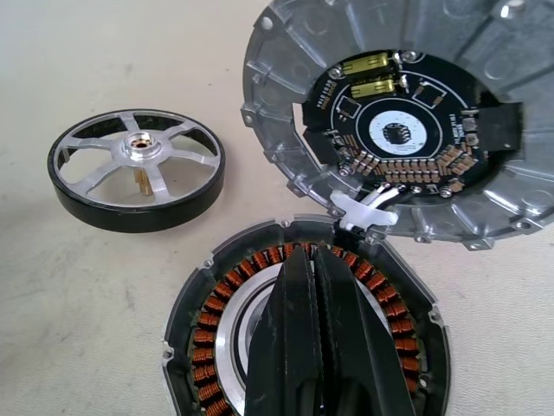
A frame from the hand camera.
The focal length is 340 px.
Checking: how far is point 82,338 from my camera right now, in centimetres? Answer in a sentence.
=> The camera is separated from point 82,338 by 13.8 cm.
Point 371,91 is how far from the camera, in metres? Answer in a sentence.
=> The camera sees point 371,91 at a depth of 0.084 m.
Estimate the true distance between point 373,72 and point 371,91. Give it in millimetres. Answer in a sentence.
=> distance from point 373,72 to point 371,91 is roughly 5 mm
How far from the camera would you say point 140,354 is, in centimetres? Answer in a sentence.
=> Seen from the camera, point 140,354 lies at a depth of 13.3 cm.
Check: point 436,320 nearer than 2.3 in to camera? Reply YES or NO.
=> NO
